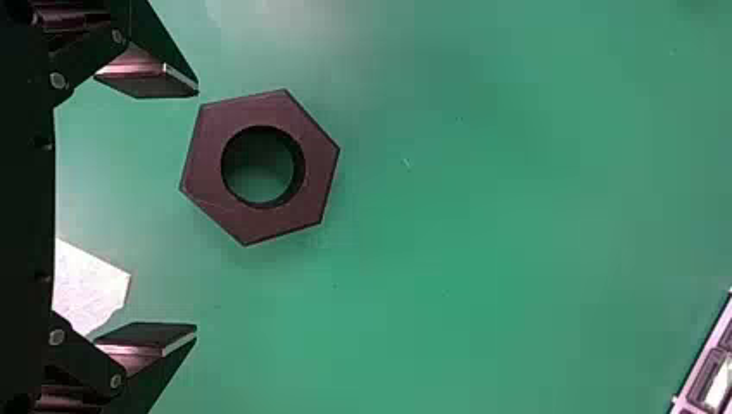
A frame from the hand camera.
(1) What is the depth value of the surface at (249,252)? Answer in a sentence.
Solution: The z-distance from the camera to the surface at (249,252) is 285 mm.
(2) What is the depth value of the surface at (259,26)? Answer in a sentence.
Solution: The z-distance from the camera to the surface at (259,26) is 272 mm.
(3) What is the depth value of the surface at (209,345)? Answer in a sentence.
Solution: The z-distance from the camera to the surface at (209,345) is 281 mm.
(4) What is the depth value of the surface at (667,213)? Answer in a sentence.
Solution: The z-distance from the camera to the surface at (667,213) is 432 mm.
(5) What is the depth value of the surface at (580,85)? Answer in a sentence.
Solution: The z-distance from the camera to the surface at (580,85) is 374 mm.
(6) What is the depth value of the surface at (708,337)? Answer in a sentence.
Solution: The z-distance from the camera to the surface at (708,337) is 469 mm.
